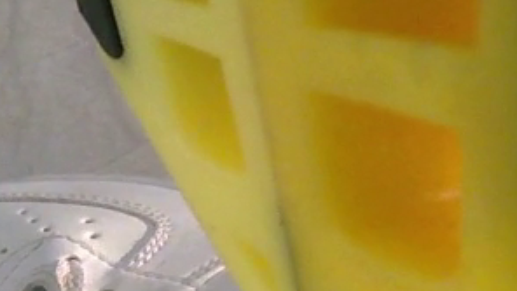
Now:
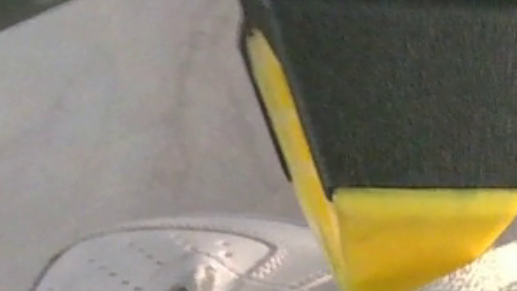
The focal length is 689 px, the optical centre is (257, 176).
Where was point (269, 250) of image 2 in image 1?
[148, 227]
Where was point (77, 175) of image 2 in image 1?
out of view
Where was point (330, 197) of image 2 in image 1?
moved
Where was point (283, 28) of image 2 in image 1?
moved
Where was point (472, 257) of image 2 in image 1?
moved
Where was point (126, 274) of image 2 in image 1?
out of view
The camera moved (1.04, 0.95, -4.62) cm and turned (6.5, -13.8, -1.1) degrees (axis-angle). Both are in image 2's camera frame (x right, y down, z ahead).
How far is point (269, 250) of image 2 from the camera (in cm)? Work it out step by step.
In image 1: (148, 227)
Lens distortion: small
Corrected for the turn = (148, 227) rotated by (-6.5, 13.8, 1.1) degrees = (313, 306)
Shift in y = 306 - 250 = 56 px
Pixels from centre = 306 - 176 = 130 px
Depth = (focal length * move down - pixels from centre * move ahead) / shift = (689 * 0.95 - 130 * (-4.62)) / 56 = (654.55 - (-600.6)) / 56 = 1255.15 / 56 = 22.4 cm
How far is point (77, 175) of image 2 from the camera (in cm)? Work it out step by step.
In image 1: out of view, so can't triangulate
Depth by eye ~ 33.5 cm
